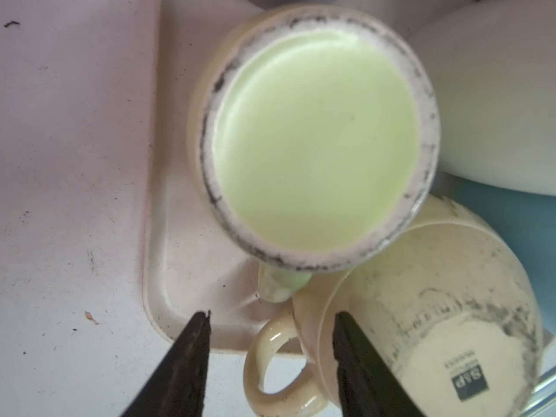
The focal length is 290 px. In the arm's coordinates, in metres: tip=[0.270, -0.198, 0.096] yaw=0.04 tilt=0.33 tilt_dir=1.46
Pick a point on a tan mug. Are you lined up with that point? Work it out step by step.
Tan mug: pixel (439, 301)
Where the gripper would land: (261, 233)
Gap right in the image ≈ 0.055 m
Gap up in the image ≈ 0.009 m (measured parallel to the ground, though from here the point appears below the landing spot)
Image right, in the arm's axes = (cos(yaw), sin(yaw)) = (cos(0.04), sin(0.04)) = (0.999, 0.040)
Image up, in the arm's axes = (-sin(yaw), cos(yaw)) = (-0.040, 0.999)
Move = gap right × image right + gap up × image up = 0.055 × (0.999, 0.040) + 0.009 × (-0.040, 0.999) = (0.055, 0.011) m
Target = tip + move = (0.270, -0.198) + (0.055, 0.011) = (0.325, -0.187) m
Length of the move = √(0.055² + 0.011²) = 0.056 m
Lined up (within 0.02 m)? 0.056 ≥ 0.02, so no
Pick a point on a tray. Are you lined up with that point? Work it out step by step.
Tray: pixel (201, 274)
Where the gripper would land: (261, 233)
Gap right in the image ≈ -0.038 m
Gap up in the image ≈ -0.024 m
Image right, in the arm's axes = (cos(yaw), sin(yaw)) = (cos(0.04), sin(0.04)) = (0.999, 0.040)
Image up, in the arm's axes = (-sin(yaw), cos(yaw)) = (-0.040, 0.999)
Move = gap right × image right + gap up × image up = -0.038 × (0.999, 0.040) + (-0.024) × (-0.040, 0.999) = (-0.037, -0.025) m
Target = tip + move = (0.270, -0.198) + (-0.037, -0.025) = (0.233, -0.223) m
Length of the move = √((-0.037)² + (-0.025)²) = 0.045 m
Lined up (within 0.02 m)? 0.045 ≥ 0.02, so no
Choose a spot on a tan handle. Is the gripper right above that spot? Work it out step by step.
Tan handle: pixel (282, 408)
Where the gripper would land: (261, 233)
Gap right in the image ≈ 0.007 m
Gap up in the image ≈ -0.053 m
Image right, in the arm's axes = (cos(yaw), sin(yaw)) = (cos(0.04), sin(0.04)) = (0.999, 0.040)
Image up, in the arm's axes = (-sin(yaw), cos(yaw)) = (-0.040, 0.999)
Move = gap right × image right + gap up × image up = 0.007 × (0.999, 0.040) + (-0.053) × (-0.040, 0.999) = (0.009, -0.053) m
Target = tip + move = (0.270, -0.198) + (0.009, -0.053) = (0.279, -0.251) m
Length of the move = √(0.009² + (-0.053)²) = 0.054 m
Lined up (within 0.02 m)? 0.054 ≥ 0.02, so no
